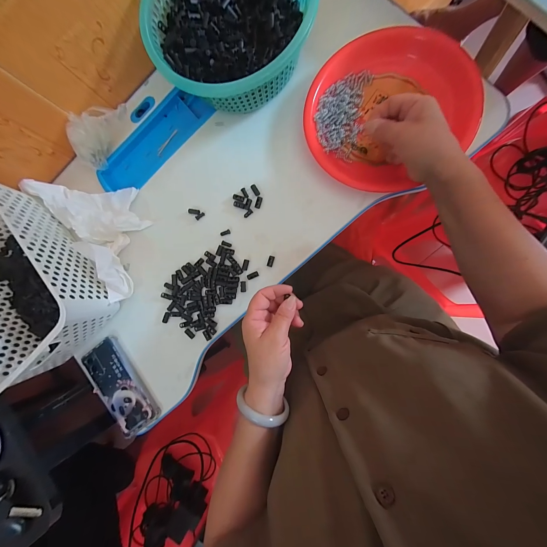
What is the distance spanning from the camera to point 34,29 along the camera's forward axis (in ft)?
1.05

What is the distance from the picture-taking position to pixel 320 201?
37.2 cm

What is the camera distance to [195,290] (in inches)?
15.90

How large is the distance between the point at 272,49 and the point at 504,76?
3.094 feet

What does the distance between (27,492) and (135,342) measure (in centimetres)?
23.3

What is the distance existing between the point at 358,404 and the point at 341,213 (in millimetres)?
259

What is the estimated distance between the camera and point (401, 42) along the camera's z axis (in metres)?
0.33

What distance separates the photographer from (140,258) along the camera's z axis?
1.431 feet

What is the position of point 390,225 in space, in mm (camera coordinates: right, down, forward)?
(435, -180, 887)

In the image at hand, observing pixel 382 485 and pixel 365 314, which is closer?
pixel 382 485

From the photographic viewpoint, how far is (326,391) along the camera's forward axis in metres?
0.28

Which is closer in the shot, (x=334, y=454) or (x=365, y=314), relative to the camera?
(x=334, y=454)

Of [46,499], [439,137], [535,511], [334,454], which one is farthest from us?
[46,499]

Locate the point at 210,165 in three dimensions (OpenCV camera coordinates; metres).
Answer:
(-0.108, -0.185, 0.409)

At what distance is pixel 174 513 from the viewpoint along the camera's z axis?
0.56 m

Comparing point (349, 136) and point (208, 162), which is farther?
point (208, 162)

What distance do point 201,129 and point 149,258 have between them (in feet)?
0.81

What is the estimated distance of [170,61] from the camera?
0.35 metres

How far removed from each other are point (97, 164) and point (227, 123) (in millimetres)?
259

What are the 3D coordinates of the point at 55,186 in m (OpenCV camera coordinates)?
(-0.405, -0.161, 0.444)

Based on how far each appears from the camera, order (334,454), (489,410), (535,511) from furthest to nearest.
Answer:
(334,454) → (489,410) → (535,511)

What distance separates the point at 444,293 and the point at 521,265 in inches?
23.76

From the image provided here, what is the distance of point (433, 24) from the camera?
2.821 ft
